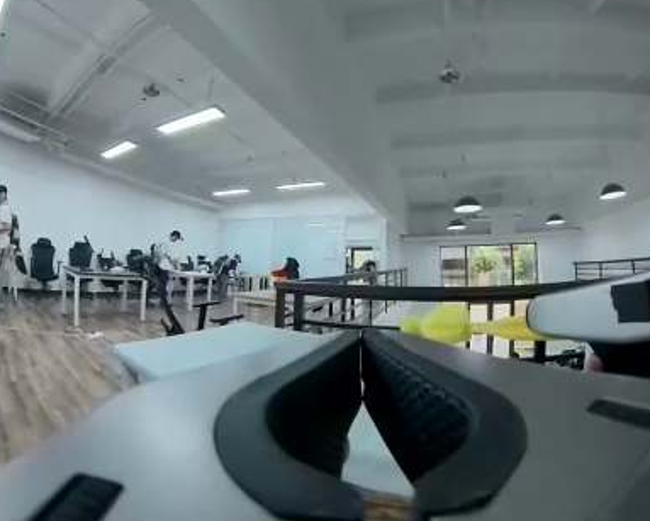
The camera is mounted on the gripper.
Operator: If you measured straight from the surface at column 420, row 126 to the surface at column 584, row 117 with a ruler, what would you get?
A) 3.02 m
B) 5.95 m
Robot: A
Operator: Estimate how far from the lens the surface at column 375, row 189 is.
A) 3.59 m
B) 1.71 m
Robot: A
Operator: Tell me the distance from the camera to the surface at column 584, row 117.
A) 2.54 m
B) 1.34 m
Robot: A
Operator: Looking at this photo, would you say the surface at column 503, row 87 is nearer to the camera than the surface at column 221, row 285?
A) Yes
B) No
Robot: A
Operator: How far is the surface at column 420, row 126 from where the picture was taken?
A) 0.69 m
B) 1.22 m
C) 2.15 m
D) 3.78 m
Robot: D
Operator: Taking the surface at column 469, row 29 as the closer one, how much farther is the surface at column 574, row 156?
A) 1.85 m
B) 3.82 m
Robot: A
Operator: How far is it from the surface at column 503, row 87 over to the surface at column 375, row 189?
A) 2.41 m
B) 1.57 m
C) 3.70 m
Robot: A
